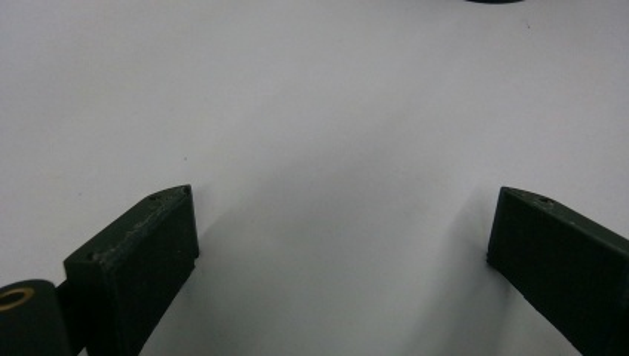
Query: I want to know how far pixel (570, 232) is from the camera.
Result: Depth: 6.1 cm.
Query: Let me know the depth of pixel (430, 48).
Result: Estimated at 14.0 cm.
Query: Is pixel (292, 128) less than 20 cm from the camera? Write 1 for yes and 0 for no.
Result: 1
Query: Which object has the greater depth, pixel (518, 100) or pixel (103, 235)?
Result: I think pixel (518, 100).
Query: What depth would a depth sensor at the camera report for pixel (473, 143)?
Result: Maybe 11.7 cm.
Query: From the camera, how far is pixel (49, 100)?
Result: Roughly 12.6 cm from the viewpoint.
Query: how far is pixel (518, 100) from pixel (473, 143) in real life
Result: About 3.1 cm apart.
